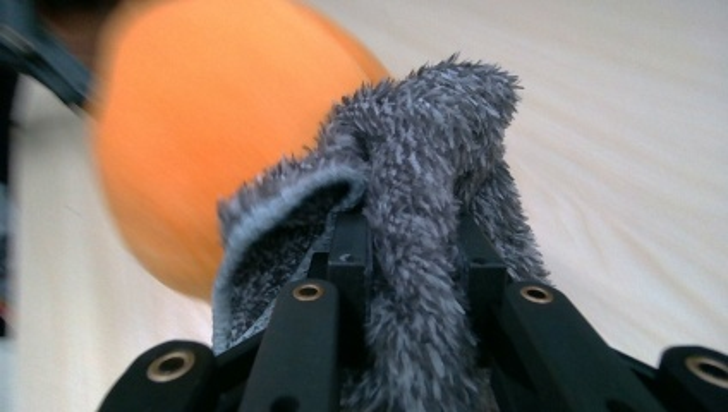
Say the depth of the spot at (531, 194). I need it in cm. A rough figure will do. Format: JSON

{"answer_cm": 19}

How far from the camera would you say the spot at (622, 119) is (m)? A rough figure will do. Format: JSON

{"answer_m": 0.23}

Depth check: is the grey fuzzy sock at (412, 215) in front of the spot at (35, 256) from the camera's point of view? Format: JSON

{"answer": true}

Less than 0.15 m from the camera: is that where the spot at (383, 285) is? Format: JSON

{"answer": true}

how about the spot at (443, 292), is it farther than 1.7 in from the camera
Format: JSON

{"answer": true}

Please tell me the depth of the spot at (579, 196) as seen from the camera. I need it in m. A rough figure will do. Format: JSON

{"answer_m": 0.19}

